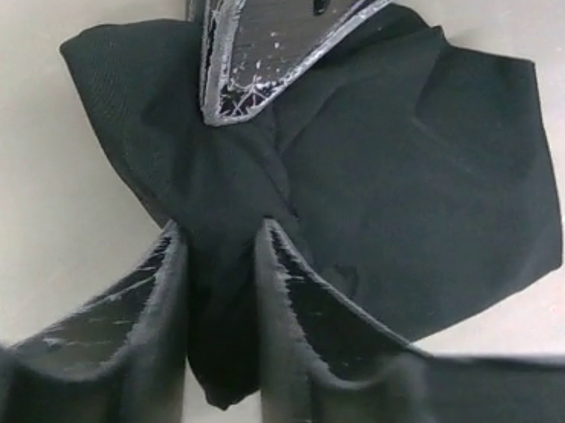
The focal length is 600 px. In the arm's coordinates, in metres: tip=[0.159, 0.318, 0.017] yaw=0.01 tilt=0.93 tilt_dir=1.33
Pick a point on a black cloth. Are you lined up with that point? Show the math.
Black cloth: at (399, 162)
Where the gripper would land if lowered straight down: (223, 234)
Gap right in the picture ≈ 0.052 m
Gap up in the picture ≈ 0.018 m
Picture right, in the arm's axes = (cos(yaw), sin(yaw)) = (cos(0.01), sin(0.01)) = (1.000, 0.010)
Picture up, in the arm's axes = (-sin(yaw), cos(yaw)) = (-0.010, 1.000)
Move = gap right · picture right + gap up · picture up = 0.052 · (1.000, 0.010) + 0.018 · (-0.010, 1.000) = (0.052, 0.019) m
Target = tip + move = (0.159, 0.318) + (0.052, 0.019) = (0.211, 0.337) m
Distance to move = √(0.052² + 0.019²) = 0.055 m
Lined up (within 0.02 m)? 0.055 ≥ 0.02, so no
